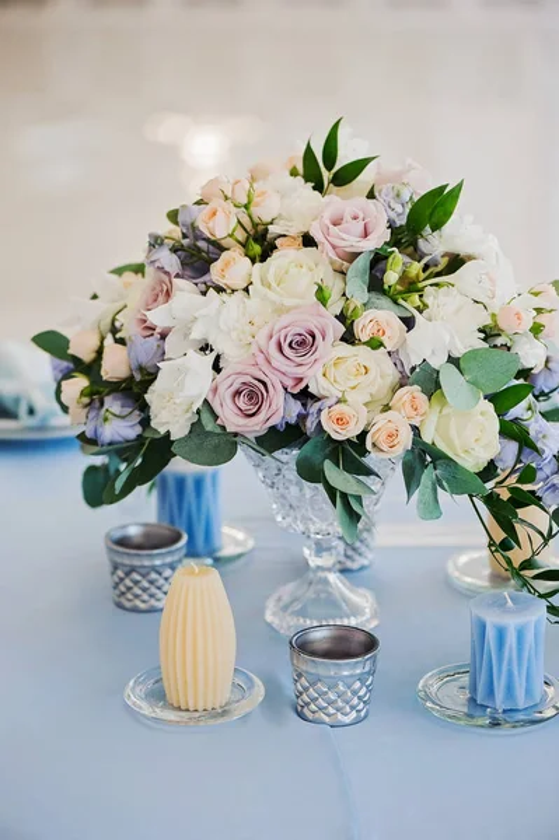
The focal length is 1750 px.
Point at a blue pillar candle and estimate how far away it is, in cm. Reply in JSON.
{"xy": [507, 650], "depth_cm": 136.2}
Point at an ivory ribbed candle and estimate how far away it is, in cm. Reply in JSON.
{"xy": [196, 640], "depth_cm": 136.7}
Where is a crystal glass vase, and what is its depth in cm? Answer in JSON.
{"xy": [317, 549], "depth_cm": 160.6}
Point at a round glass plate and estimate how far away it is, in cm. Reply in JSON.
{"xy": [166, 713], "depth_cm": 137.0}
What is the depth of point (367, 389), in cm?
139.1
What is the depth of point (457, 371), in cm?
139.8
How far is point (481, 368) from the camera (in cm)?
139.7
